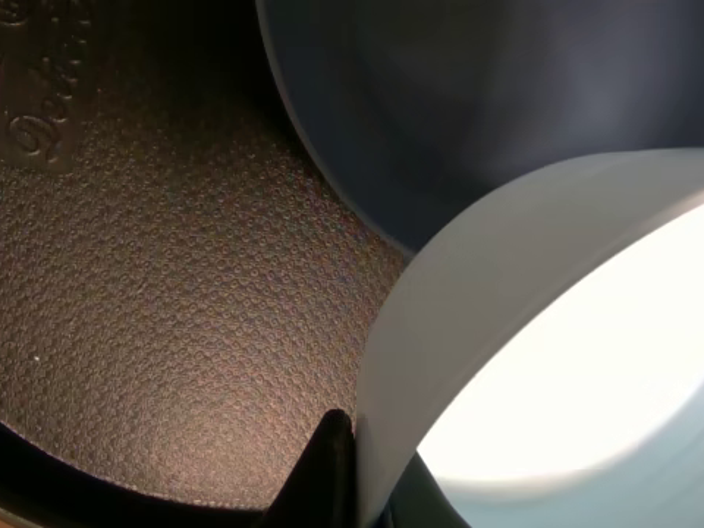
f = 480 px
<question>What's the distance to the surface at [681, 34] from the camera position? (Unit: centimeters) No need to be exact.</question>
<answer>Approx. 20 cm</answer>
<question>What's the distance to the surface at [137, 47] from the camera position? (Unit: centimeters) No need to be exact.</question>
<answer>Approx. 17 cm</answer>
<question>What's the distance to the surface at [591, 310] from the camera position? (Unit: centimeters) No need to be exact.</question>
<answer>Approx. 11 cm</answer>
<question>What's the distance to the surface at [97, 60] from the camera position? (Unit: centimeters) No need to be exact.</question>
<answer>Approx. 16 cm</answer>
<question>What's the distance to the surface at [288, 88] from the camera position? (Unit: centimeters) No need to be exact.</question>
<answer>Approx. 13 cm</answer>
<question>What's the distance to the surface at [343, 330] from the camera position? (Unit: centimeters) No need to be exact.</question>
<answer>Approx. 21 cm</answer>
